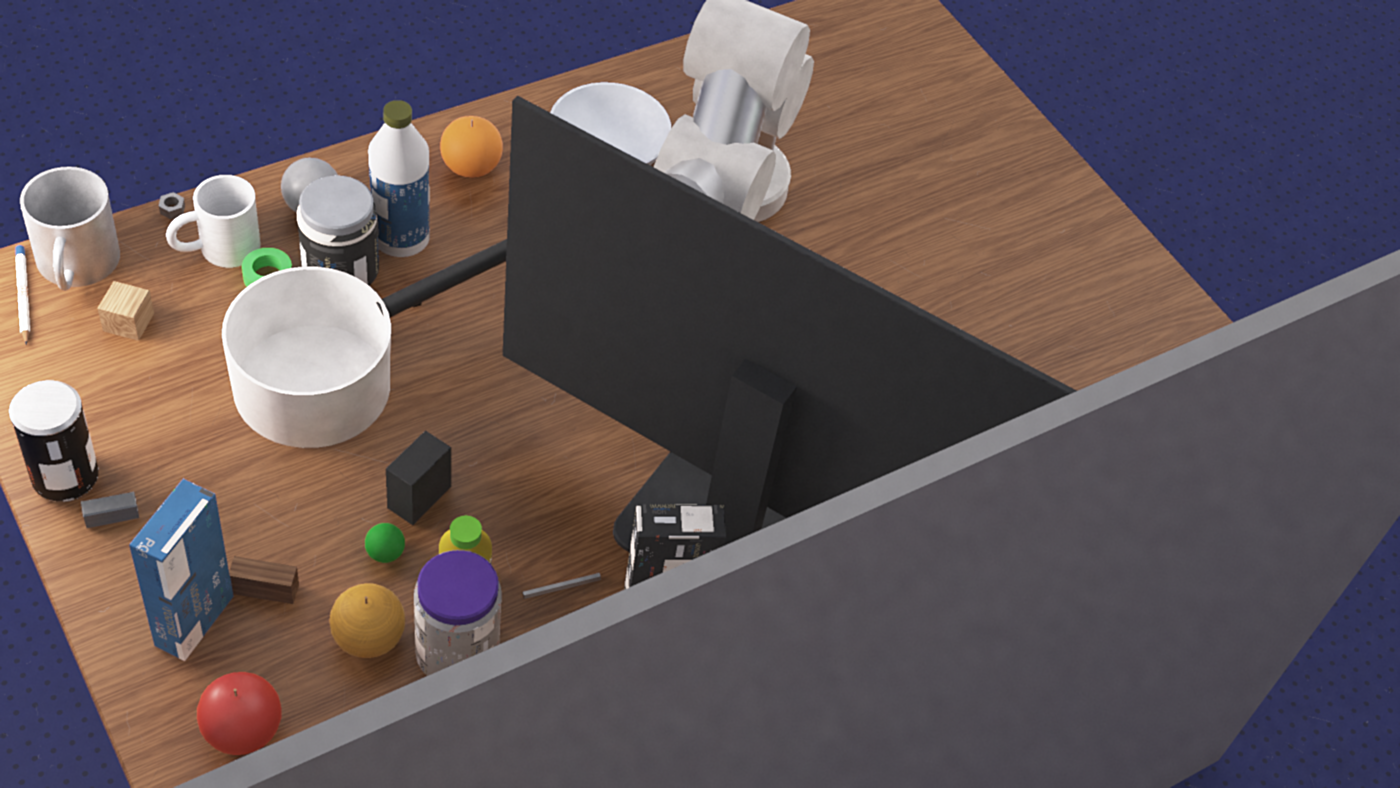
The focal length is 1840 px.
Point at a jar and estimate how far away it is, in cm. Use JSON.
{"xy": [455, 609], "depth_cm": 168.0}
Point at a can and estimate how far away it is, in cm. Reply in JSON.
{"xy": [54, 440], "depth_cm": 177.0}
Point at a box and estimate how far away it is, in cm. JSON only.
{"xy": [182, 569], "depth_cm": 166.8}
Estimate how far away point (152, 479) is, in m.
1.882
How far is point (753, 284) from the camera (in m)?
1.627
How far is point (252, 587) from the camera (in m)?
1.797
